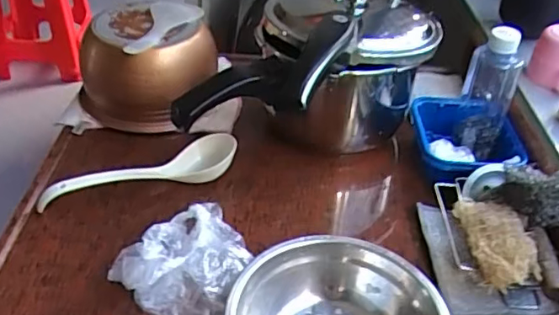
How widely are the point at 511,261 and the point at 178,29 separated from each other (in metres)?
0.502

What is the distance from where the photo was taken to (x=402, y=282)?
20.90 inches

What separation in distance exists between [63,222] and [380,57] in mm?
395

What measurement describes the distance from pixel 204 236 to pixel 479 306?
0.279m

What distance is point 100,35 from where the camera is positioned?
756mm

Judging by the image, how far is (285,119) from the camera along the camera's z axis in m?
0.782

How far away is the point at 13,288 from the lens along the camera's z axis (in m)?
0.560

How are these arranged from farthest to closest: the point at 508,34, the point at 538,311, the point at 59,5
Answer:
1. the point at 59,5
2. the point at 508,34
3. the point at 538,311

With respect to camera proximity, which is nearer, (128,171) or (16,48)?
(128,171)

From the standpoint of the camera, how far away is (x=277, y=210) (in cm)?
66.5

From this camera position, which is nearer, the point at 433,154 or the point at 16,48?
the point at 433,154

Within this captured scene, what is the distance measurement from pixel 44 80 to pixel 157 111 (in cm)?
192.6

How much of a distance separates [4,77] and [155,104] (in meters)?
2.055

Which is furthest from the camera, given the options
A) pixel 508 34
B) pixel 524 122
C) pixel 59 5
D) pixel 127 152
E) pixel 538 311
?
pixel 59 5

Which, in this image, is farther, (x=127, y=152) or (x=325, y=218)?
(x=127, y=152)

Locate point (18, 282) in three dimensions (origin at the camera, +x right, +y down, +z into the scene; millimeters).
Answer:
(-260, 125, 567)

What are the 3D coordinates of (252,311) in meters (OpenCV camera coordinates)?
(-0.023, 0.135, 0.500)

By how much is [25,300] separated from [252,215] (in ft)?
0.820

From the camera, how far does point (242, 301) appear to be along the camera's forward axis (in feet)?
1.644

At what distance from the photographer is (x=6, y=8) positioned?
8.176ft

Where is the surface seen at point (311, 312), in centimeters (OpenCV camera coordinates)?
(3.0, 14.9, 54.7)

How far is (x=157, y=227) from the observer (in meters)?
0.546

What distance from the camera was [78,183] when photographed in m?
0.645
